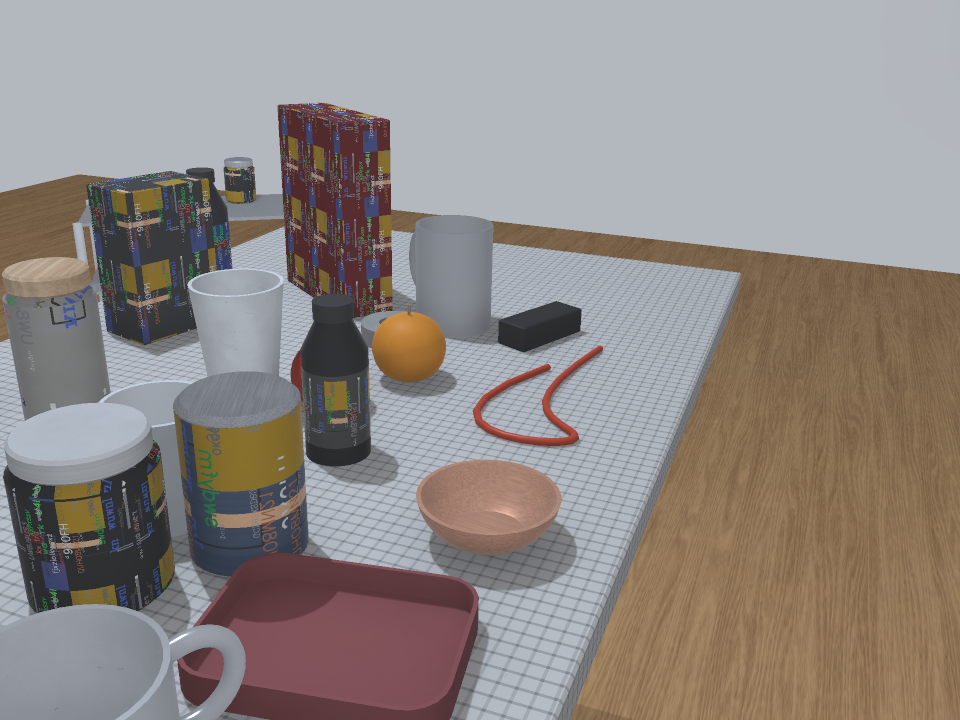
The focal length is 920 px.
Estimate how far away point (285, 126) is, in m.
1.03
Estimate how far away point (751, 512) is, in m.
2.44
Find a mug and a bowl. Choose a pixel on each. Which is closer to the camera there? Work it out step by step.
Mug: at (453, 272), depth ≈ 92.0 cm
Bowl: at (488, 505), depth ≈ 63.3 cm
Comparison: 63.3 < 92.0
Closer to the camera: bowl
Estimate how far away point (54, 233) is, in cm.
490.9
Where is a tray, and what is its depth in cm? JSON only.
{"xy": [339, 640], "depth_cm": 50.5}
